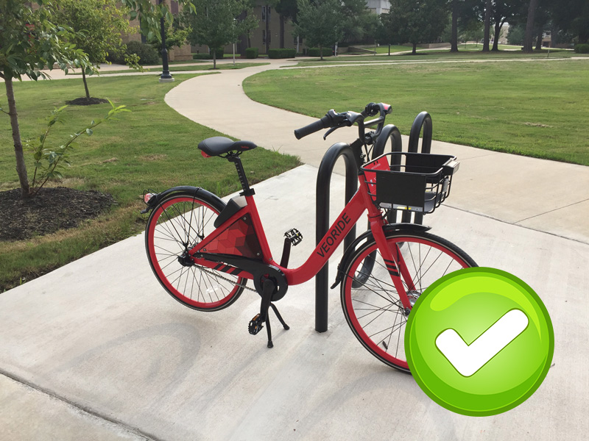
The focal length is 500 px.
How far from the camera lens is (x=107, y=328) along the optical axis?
123 inches

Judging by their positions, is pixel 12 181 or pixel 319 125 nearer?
pixel 319 125

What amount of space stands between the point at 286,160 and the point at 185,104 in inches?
299

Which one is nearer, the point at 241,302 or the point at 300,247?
the point at 241,302

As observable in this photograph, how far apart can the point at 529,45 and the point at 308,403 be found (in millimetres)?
59557

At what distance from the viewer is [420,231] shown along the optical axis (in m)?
2.41

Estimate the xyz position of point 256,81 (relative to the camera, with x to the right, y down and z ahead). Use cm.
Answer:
(-160, -585, 2088)

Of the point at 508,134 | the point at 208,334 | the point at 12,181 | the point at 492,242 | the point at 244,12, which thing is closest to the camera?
the point at 208,334

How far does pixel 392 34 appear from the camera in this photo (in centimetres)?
5778

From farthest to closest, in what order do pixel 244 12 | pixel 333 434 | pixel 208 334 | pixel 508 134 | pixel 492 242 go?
pixel 244 12 > pixel 508 134 > pixel 492 242 > pixel 208 334 > pixel 333 434

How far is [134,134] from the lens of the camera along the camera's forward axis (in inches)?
365

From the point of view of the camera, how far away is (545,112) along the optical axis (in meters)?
11.6

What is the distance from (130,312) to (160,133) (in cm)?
659

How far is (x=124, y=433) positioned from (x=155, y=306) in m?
1.17

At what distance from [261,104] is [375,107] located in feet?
35.8

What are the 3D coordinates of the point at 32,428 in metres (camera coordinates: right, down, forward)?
(-1.22, 0.97, 2.30)

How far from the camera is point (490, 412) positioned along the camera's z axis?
5.65ft

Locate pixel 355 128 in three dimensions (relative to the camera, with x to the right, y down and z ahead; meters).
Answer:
(1.19, -1.77, 9.59)

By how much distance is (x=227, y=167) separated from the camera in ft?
22.3

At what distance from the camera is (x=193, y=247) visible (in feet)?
10.6

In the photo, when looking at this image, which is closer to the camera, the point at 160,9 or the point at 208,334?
the point at 208,334

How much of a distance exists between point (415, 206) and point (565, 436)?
123cm

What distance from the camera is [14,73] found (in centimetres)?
434
